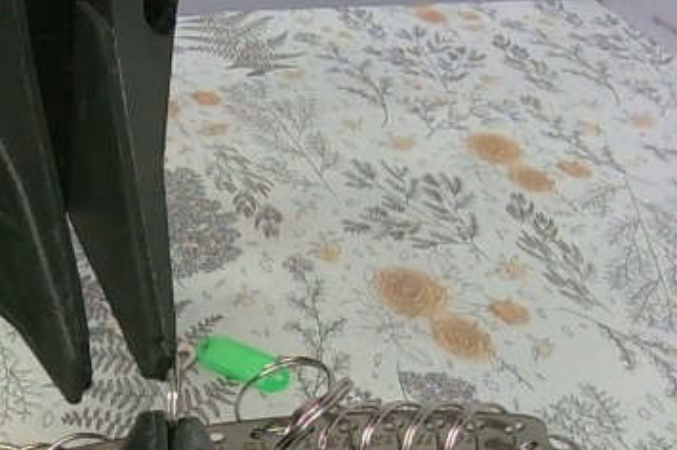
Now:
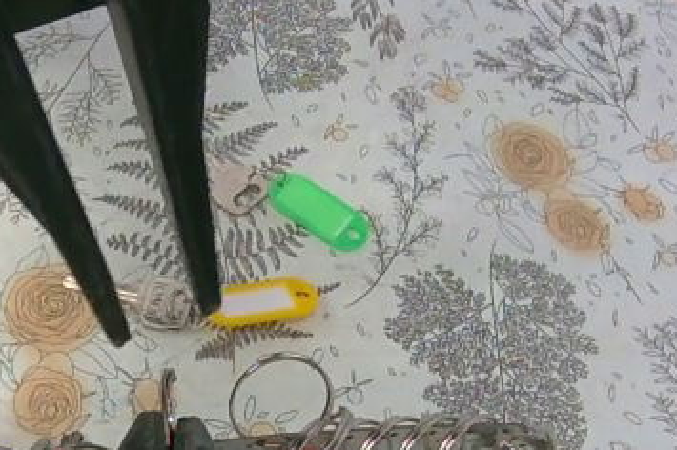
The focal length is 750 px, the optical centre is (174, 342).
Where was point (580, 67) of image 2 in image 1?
[429, 220]
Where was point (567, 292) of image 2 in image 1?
[470, 392]
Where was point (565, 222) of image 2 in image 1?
[452, 336]
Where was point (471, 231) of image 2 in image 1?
[376, 357]
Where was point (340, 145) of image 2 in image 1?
[249, 308]
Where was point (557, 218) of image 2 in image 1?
[445, 334]
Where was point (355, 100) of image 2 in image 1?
[254, 271]
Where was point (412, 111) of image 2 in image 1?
[303, 273]
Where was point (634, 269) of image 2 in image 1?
[519, 364]
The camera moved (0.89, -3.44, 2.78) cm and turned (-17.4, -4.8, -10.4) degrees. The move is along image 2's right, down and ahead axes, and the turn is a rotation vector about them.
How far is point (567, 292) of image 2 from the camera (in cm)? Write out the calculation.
In image 1: (470, 392)
Lens distortion: small
With the camera's turn undone = (470, 392) rotated by (17.4, 4.8, 10.4) degrees = (557, 222)
Shift in y = 222 − 292 = -70 px
Pixels from centre = 222 − 342 = -120 px
Depth = (focal length × move down − pixels from centre × move ahead) ÷ shift = (750 × (-3.44) − (-120) × 2.78) ÷ (-70) = (-2580 − (-333.6)) ÷ (-70) = -2246.4 ÷ (-70) = 32.1 cm
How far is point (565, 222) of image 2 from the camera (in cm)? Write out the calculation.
In image 1: (452, 336)
Lens distortion: small
With the camera's turn undone = (452, 336) rotated by (17.4, 4.8, 10.4) degrees = (557, 159)
Shift in y = 159 − 222 = -63 px
Pixels from centre = 159 − 342 = -183 px
Depth = (focal length × move down − pixels from centre × move ahead) ÷ shift = (750 × (-3.44) − (-183) × 2.78) ÷ (-63) = (-2580 − (-508.74)) ÷ (-63) = -2071.26 ÷ (-63) = 32.9 cm
